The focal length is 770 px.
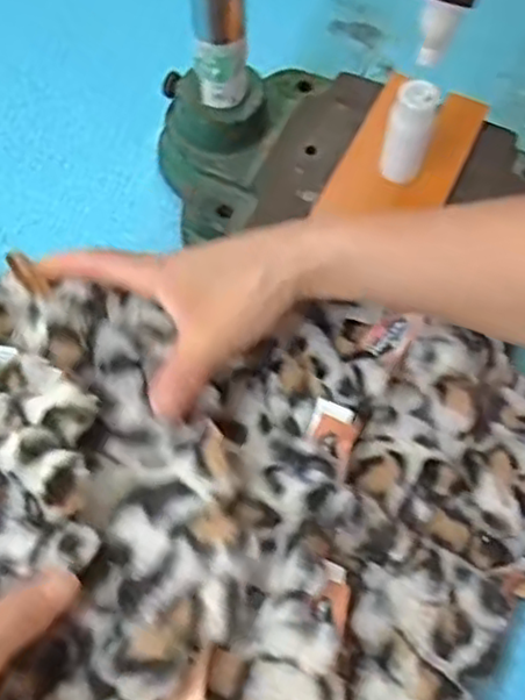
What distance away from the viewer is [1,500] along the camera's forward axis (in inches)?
12.03

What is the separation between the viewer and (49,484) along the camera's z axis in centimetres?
29.9

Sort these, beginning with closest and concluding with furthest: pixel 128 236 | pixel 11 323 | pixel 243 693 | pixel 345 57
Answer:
1. pixel 243 693
2. pixel 11 323
3. pixel 128 236
4. pixel 345 57

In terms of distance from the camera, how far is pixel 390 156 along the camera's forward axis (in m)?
0.46

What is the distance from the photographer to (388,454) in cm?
40.8

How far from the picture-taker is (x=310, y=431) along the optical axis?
387 mm

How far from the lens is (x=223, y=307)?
35.8cm

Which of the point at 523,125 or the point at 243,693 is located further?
the point at 523,125

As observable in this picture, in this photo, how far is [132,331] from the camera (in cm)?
37.5

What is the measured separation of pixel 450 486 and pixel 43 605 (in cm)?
20.7

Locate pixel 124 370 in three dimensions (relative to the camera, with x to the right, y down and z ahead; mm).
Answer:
(-64, 9, 357)

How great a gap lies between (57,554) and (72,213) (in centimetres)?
28.8

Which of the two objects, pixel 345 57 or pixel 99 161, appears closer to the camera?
pixel 99 161

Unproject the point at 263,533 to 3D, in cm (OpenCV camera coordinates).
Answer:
(0.0, 8.3, 36.2)

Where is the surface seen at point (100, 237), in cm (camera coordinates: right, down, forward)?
(-11.1, -7.8, 52.1)

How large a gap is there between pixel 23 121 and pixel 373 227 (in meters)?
0.33

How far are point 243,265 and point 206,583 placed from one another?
0.14 meters

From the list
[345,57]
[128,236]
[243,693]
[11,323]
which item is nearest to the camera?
[243,693]

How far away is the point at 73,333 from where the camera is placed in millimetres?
358

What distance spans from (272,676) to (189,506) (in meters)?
0.08

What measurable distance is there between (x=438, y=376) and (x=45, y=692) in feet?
0.71

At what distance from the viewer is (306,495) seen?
1.169ft
